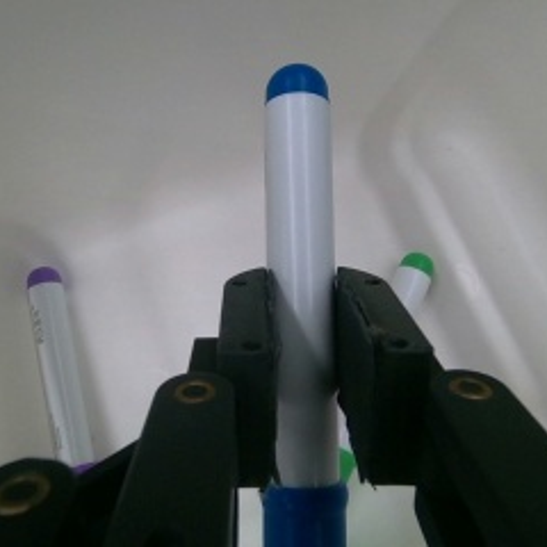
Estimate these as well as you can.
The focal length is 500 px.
hey, quick one: if someone slid the blue cap seen at (297, 83) over to the green-capped marker seen at (409, 276), would it be getting closer to the camera or farther from it?

farther

Which way must the purple-capped marker seen at (55, 365) move to reach the blue cap seen at (297, 83), left or right?

right

Measured from the camera's view, what's the offset of the purple-capped marker seen at (55, 365) from the green-capped marker seen at (409, 276) in left/right, up/down and forward/back? Round it.

0.15 metres left, then 0.04 metres down, then 0.01 metres back

To head to the blue cap seen at (297, 83), should the purple-capped marker seen at (55, 365) move down or up in the image?

up

